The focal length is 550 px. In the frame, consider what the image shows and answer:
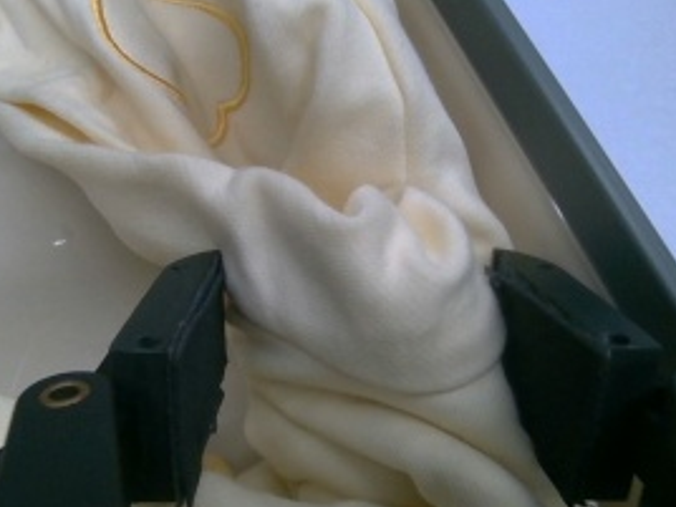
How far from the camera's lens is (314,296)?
0.086 m

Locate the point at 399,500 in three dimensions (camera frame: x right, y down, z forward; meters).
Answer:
(0.010, 0.041, 0.092)

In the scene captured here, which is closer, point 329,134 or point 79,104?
point 329,134

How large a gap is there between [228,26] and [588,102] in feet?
0.496

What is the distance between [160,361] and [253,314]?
1.06 inches

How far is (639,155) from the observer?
21.5 cm

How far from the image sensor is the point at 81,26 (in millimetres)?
126

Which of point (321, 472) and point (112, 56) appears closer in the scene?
point (321, 472)

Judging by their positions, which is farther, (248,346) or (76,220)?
(76,220)

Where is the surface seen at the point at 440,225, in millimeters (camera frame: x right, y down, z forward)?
(15, -4, 84)

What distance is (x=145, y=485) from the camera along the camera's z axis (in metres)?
0.069

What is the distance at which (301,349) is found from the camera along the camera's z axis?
0.296ft

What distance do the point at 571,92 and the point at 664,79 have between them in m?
0.044

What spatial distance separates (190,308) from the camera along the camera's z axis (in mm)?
77

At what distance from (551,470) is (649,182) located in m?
0.167

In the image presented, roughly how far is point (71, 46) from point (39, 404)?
105 millimetres

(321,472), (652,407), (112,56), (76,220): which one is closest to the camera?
(652,407)

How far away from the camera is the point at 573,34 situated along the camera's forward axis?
0.765ft

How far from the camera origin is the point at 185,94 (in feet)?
0.461

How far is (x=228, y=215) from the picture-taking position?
91 millimetres

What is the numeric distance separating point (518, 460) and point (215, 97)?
0.353 feet

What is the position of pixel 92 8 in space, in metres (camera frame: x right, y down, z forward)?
(-0.059, -0.059, 0.127)

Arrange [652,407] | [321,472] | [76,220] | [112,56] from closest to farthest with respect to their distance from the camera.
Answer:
[652,407], [321,472], [112,56], [76,220]
